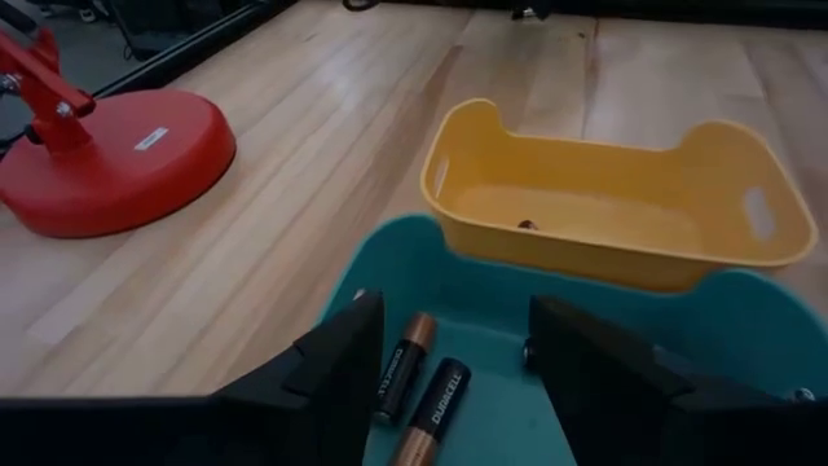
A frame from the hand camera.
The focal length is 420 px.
Sideways move to line up with the yellow tray near 608,194, please. Reply in plain English.
Answer: Maybe 105 millimetres right.
What is the lateral distance, with direction, from the gripper tips to the teal tray near 387,259? Reply in plain English.
Answer: Around 22 millimetres left.
Q: lateral offset of the red lamp near 117,163 from the end effector's fingertips. Reply in plain English.
Answer: Close to 204 millimetres left.
For the red lamp near 117,163, give the up-or-down offset from the gripper's boresight in the wrist image. Reply in plain English.
Answer: The red lamp near 117,163 is 9 millimetres up.
Quick check: fingertips to the yellow tray near 608,194, along the approach axis, how far? Reply in plain English.
Answer: Still 149 millimetres.
